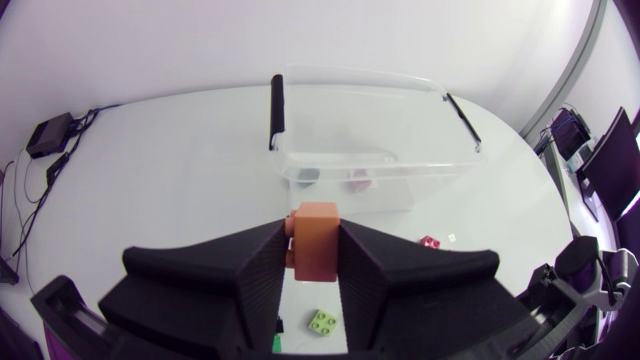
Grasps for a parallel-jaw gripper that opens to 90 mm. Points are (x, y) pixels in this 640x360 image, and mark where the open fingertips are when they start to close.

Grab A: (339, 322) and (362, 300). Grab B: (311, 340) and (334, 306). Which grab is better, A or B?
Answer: B

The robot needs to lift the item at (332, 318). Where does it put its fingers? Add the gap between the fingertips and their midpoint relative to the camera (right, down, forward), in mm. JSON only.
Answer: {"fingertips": [[305, 313], [338, 330]], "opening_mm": 54, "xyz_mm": [15, 221, 258]}

